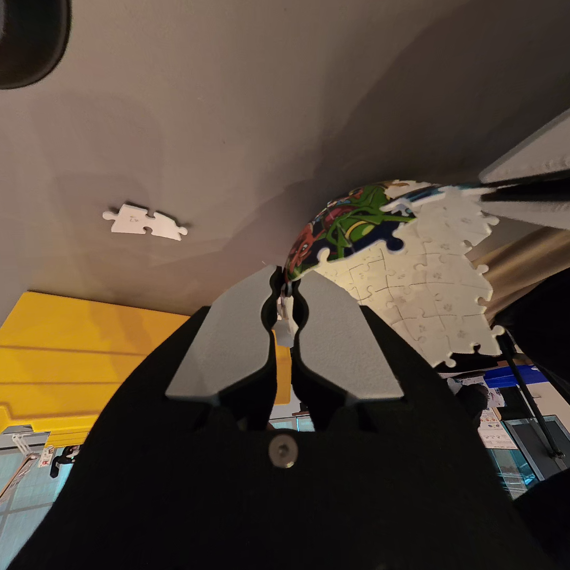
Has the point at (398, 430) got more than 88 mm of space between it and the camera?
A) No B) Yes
A) No

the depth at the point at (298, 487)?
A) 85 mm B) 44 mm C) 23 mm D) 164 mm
B) 44 mm

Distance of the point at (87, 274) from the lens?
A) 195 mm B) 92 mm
A) 195 mm

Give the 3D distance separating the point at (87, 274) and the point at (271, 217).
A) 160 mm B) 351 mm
A) 160 mm

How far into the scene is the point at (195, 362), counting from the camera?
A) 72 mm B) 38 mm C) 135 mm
A) 72 mm

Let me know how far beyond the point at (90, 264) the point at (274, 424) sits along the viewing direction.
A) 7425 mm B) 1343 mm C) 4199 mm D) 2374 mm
C) 4199 mm

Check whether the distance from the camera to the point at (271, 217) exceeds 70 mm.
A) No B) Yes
B) Yes

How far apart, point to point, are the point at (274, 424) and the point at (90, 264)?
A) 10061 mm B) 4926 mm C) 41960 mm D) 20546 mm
B) 4926 mm

